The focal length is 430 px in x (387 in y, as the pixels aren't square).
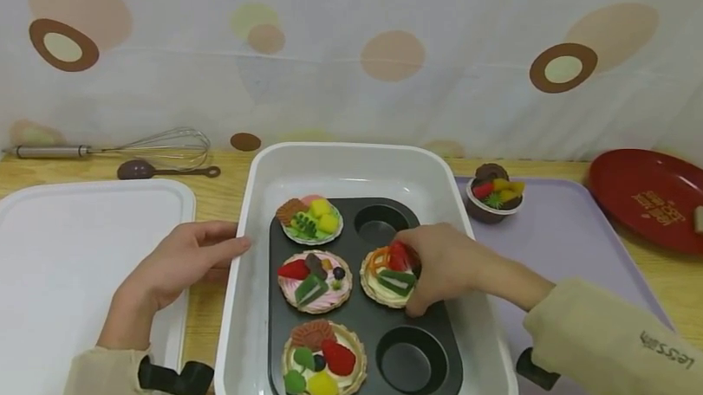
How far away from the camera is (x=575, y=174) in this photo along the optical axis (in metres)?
0.644

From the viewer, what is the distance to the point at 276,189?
55.9cm

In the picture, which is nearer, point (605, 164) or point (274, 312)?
point (274, 312)

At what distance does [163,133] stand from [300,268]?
306mm

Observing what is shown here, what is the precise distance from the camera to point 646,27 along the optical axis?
0.478m

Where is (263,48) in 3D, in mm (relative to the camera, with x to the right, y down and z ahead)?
(-101, -190, 472)

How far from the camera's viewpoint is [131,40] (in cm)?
44.8

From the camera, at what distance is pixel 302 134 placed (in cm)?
59.6

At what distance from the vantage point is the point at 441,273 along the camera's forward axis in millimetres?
381

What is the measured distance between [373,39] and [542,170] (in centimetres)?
34.6

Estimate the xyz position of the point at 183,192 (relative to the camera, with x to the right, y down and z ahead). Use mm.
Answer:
(-218, -6, 546)

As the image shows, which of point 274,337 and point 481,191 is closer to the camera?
point 274,337

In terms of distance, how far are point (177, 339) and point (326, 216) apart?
204 mm

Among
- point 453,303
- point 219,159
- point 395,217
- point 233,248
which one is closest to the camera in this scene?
point 233,248

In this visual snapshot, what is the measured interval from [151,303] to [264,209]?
20.2 cm

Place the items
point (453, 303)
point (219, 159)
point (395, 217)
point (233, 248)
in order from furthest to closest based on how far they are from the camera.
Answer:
point (219, 159) → point (395, 217) → point (453, 303) → point (233, 248)

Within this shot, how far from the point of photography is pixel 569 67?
520 mm

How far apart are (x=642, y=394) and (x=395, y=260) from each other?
215 millimetres

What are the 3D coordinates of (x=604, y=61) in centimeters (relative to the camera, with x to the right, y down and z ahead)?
(29.9, -17.9, 51.3)

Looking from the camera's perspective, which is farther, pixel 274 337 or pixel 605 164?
pixel 605 164

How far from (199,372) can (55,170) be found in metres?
0.400

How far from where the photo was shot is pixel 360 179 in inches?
22.38

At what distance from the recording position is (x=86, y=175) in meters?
0.577
